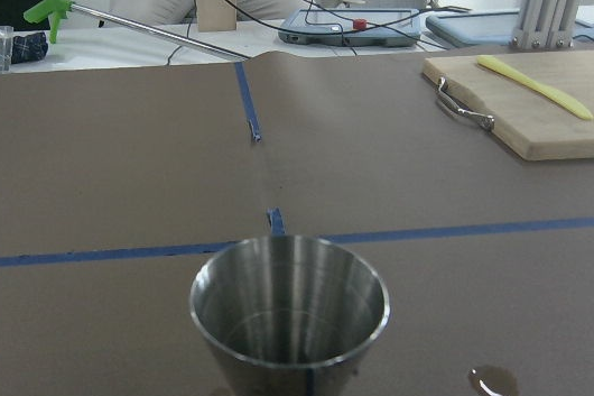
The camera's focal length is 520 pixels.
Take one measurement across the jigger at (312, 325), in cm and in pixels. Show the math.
Real size: about 4.3 cm
Endpoints: (225, 374), (385, 286)
Size in the image = sqrt((385 - 225)^2 + (374 - 286)^2) = 183 px
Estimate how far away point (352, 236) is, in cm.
34.1
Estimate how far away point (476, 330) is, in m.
0.267
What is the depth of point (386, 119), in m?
0.500
